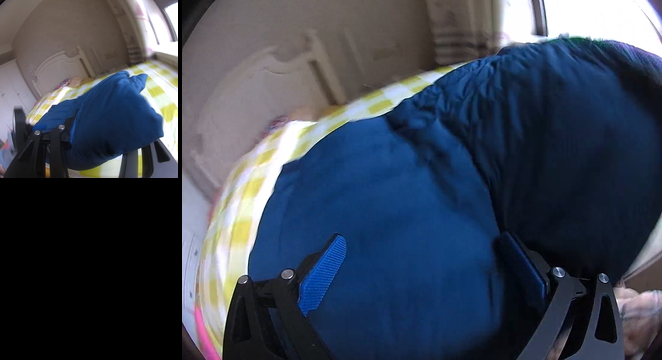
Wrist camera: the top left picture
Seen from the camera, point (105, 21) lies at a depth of 955 millimeters.
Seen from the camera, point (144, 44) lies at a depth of 442 millimeters.
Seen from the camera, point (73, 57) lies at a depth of 1347 millimeters.
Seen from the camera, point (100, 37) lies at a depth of 1102 millimeters.
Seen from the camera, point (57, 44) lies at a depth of 1313 millimeters.
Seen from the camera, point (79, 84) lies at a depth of 1282 millimeters.
